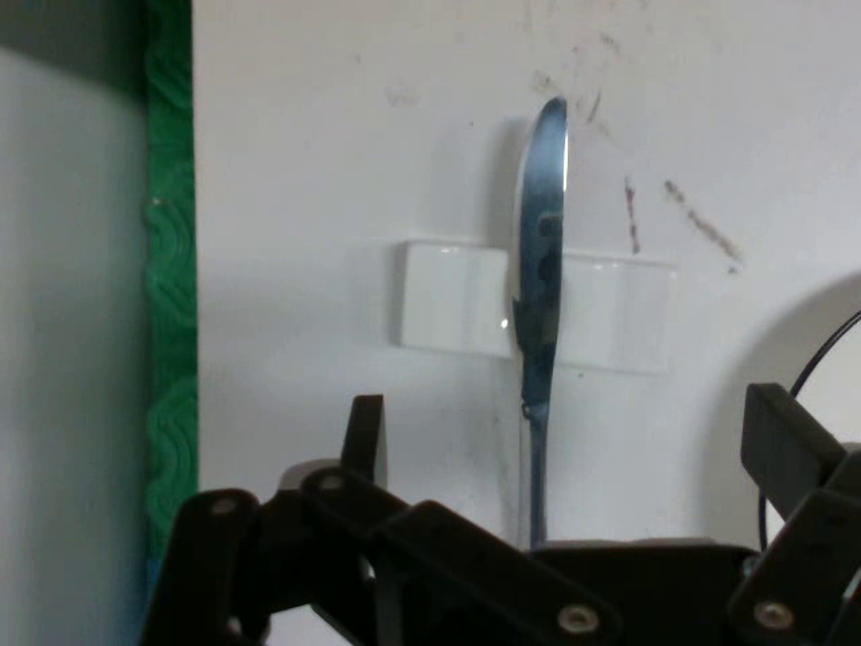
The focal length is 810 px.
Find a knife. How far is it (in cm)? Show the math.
Position in the image: (540, 211)
Edge pixels: (515, 321), (558, 323)
Size in the image = √((558 - 515)² + (323 - 321)²) = 43 px
True size ≈ 1.6 cm
Depth = focal length × true size / size in the image = 810 × 1.6 / 43 = 30.1 cm
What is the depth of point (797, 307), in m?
0.308
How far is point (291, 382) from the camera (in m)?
0.329
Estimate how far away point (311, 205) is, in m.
0.328
